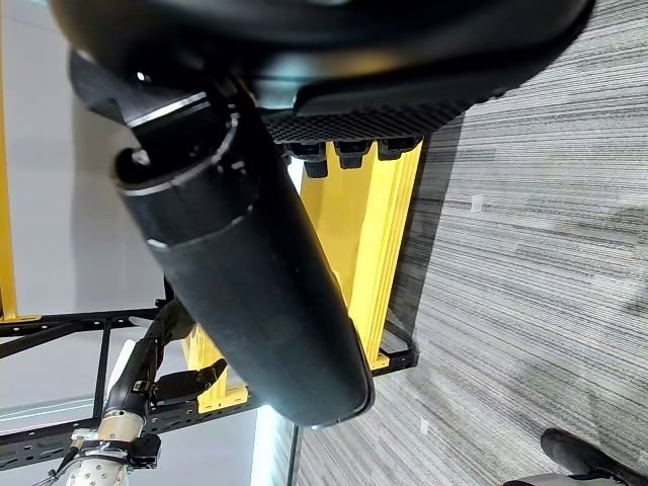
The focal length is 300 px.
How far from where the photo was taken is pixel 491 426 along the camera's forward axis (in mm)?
696

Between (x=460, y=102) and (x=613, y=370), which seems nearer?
(x=460, y=102)

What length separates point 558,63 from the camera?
59.9 centimetres

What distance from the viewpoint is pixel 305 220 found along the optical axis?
7.4 cm

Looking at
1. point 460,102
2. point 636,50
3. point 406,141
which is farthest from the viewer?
point 636,50

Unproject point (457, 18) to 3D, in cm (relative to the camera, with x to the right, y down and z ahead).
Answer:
(2.0, -3.4, 4.6)

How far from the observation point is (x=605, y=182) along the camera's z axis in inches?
21.22

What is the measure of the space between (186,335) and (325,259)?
0.560 meters

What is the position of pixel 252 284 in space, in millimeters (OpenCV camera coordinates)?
(-16, 7, 68)

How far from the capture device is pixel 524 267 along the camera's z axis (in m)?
0.643

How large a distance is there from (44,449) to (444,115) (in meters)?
0.768

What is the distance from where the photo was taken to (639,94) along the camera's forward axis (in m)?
0.498

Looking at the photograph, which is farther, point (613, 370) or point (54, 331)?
point (54, 331)

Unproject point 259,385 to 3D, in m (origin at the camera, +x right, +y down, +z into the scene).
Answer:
(-0.018, 0.037, 0.086)

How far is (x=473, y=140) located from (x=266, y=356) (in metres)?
0.824

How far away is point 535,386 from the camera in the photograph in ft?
2.051

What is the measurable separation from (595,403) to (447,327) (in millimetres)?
310

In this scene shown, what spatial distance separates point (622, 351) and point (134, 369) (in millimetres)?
774

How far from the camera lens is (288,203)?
68 millimetres

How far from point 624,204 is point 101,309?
137.1cm

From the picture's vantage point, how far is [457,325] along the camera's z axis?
76.9 cm

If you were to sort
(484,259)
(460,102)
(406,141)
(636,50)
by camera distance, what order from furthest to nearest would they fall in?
(484,259), (636,50), (406,141), (460,102)

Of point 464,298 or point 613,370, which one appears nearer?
point 613,370
